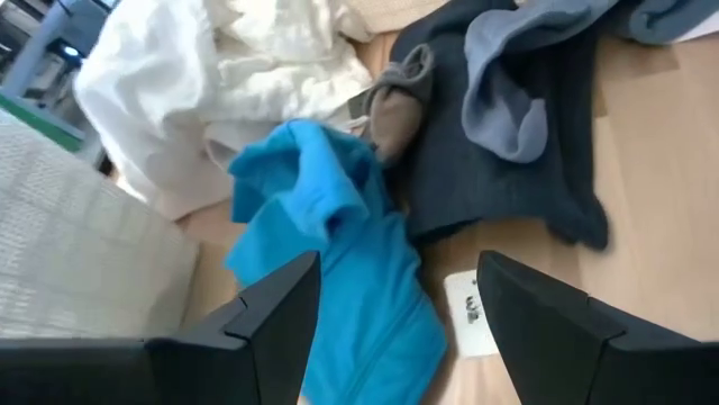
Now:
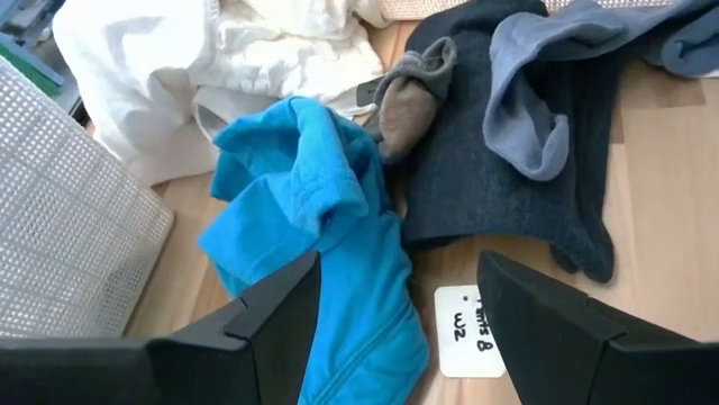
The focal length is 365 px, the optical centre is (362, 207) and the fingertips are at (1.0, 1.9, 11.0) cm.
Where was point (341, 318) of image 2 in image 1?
[360, 312]
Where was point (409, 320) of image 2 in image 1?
[423, 308]
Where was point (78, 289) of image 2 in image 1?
[124, 324]
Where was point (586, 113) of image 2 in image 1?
[566, 93]
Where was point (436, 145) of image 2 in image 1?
[427, 145]
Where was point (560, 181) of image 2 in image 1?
[544, 161]
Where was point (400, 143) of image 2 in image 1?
[392, 147]
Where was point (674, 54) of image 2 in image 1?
[642, 25]
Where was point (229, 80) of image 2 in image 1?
[234, 113]
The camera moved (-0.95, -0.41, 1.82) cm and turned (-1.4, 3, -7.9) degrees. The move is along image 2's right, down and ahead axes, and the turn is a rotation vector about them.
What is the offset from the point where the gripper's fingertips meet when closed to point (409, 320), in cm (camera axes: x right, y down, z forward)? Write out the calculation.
In image 1: (423, 308)
Lens distortion: small
Corrected for the turn = (423, 308) rotated by (1.4, -3, 7.9) degrees = (390, 304)
Parallax in x = 390 − 409 = -19 px
Pixels from centre = 390 − 362 = 28 px
Depth = (focal length × move right − pixels from centre × move ahead) / parallax = (365 × (-0.95) − 28 × 1.82) / (-19) = (-346.75 − 50.96) / (-19) = -397.71 / (-19) = 20.9 cm
Right of the camera = (x − centre x) × depth / focal length = (409 − 362) × 20.9 / 365 = 2.7 cm
Down from the camera = (y − centre y) × depth / focal length = (320 − 207) × 20.9 / 365 = 6.5 cm
From the fingertips = (right, down, depth) − fingertips = (2.7, 6.5, 20.9) − (1.0, 1.9, 11.0) = (1.7, 4.6, 9.9) cm
Between the fingers? no
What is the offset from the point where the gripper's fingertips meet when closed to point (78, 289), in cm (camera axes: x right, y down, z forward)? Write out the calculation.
In image 1: (124, 324)
Lens distortion: small
Corrected for the turn = (124, 324) rotated by (1.4, -3, 7.9) degrees = (84, 282)
Parallax in y = 282 − 289 = -7 px, too small to triangulate
Depth by eye ≈ 25.5 cm
Right of the camera ≈ -20.2 cm
Down from the camera ≈ 5.8 cm
From the fingertips = (right, down, depth) − fingertips = (-20.2, 5.8, 25.5) − (1.0, 1.9, 11.0) = (-21.2, 3.9, 14.5) cm
Between the fingers? no
